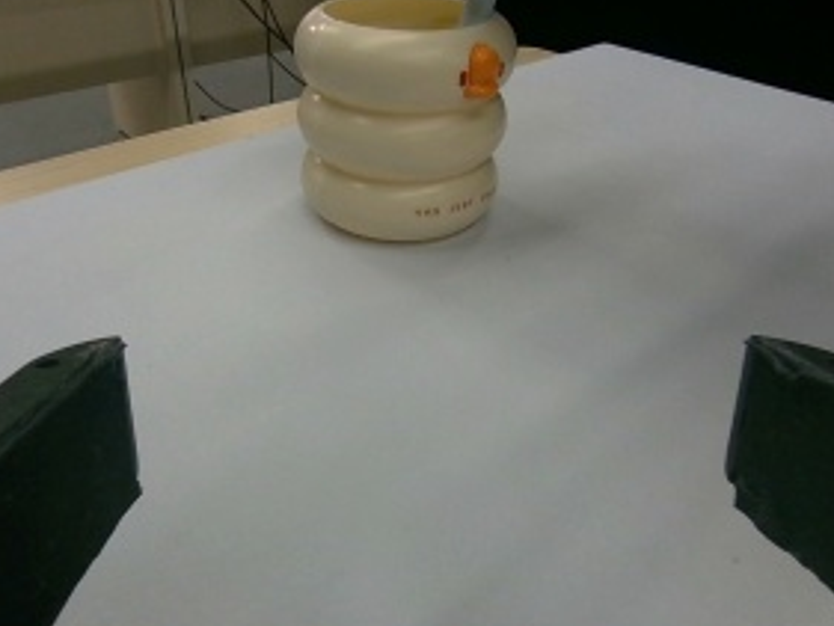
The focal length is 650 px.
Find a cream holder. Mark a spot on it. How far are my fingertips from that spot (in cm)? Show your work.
Where the fingertips would meet: pixel (434, 357), depth ≈ 11.4 cm
Cream holder: pixel (405, 69), depth ≈ 26.6 cm
Forward = object depth - fingertip depth = 26.6 - 11.4 = 15.2 cm
Right of the fingertips ≈ 0.1 cm
Down from the fingertips ≈ -10.9 cm
Total distance = √(forward² + right² + down²) = √(15.2² + 0.1² + (-10.9)²) = 18.7 cm
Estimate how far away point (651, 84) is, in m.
0.537
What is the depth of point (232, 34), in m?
1.763
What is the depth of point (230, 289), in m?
0.289
